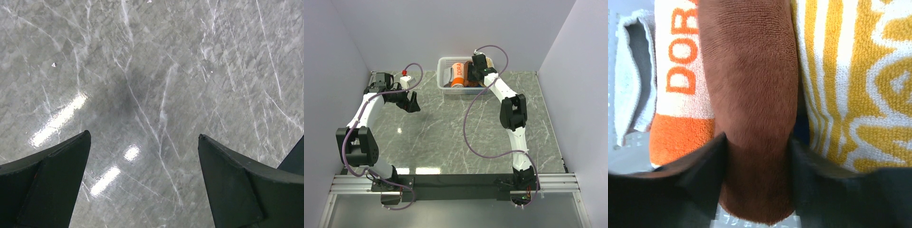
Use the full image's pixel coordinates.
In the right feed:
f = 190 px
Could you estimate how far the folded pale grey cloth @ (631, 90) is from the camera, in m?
0.191
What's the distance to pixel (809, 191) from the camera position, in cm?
8.0
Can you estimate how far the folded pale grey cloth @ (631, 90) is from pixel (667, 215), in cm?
17.4
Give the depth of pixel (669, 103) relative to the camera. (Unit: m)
0.166
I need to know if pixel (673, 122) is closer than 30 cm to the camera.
yes
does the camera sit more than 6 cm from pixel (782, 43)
yes
